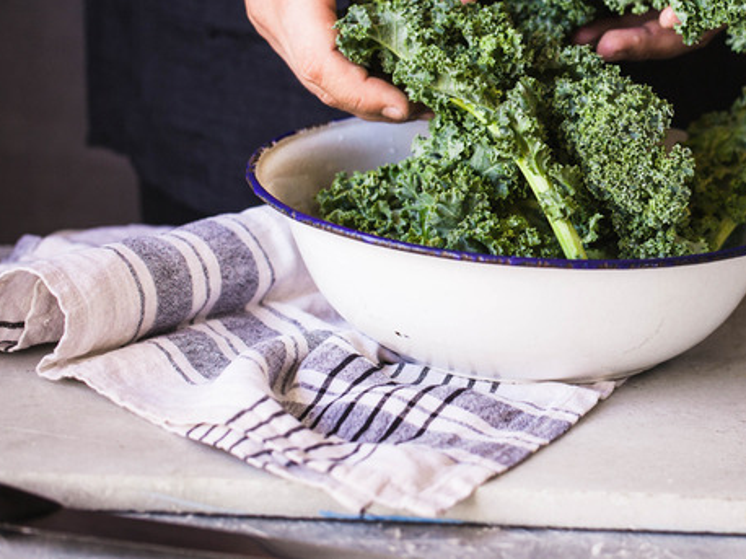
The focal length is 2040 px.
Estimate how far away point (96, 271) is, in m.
1.120
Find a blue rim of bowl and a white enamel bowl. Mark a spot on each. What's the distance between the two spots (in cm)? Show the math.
Blue rim of bowl: at (513, 261), depth: about 101.8 cm
White enamel bowl: at (502, 290), depth: about 103.9 cm
Gap in the image plane: about 1.7 cm
Depth gap = 103.9 - 101.8 = 2.1 cm
Distance = sqrt(gap in the image plane^2 + depth gap^2) = sqrt(1.7^2 + 2.1^2) = 2.7 cm
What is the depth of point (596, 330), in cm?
105.6
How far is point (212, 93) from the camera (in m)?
1.424
